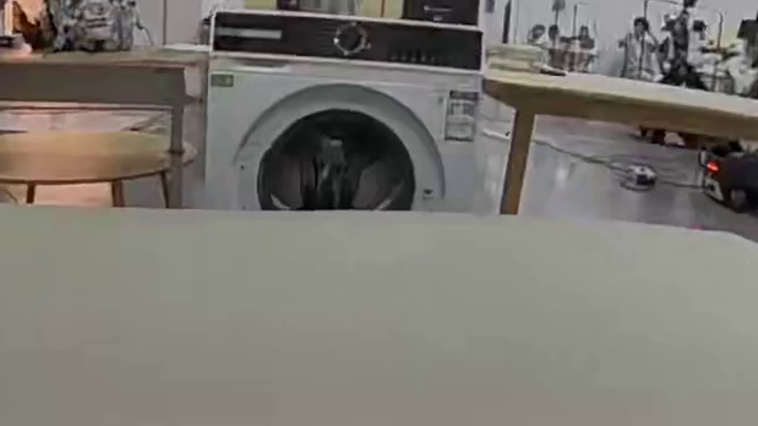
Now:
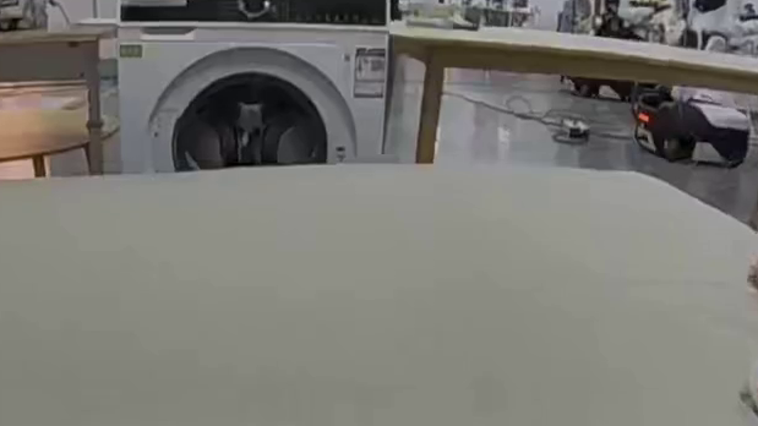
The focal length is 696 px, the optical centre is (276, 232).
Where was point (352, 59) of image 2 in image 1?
[444, 101]
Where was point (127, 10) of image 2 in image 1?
[220, 39]
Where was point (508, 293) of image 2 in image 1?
[630, 361]
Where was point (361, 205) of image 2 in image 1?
[469, 257]
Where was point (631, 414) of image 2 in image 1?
out of view
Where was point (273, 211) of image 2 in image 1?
[382, 260]
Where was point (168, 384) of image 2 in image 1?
out of view
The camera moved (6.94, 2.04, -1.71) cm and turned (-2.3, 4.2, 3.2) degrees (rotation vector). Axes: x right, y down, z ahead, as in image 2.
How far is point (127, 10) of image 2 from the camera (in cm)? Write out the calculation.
Match in image 1: (220, 39)
Lens distortion: too large to triangulate
Depth by eye ≈ 143.1 cm
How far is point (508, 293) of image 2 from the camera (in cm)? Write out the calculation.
Match in image 1: (630, 361)
Lens distortion: too large to triangulate
Depth by eye ≈ 61.9 cm
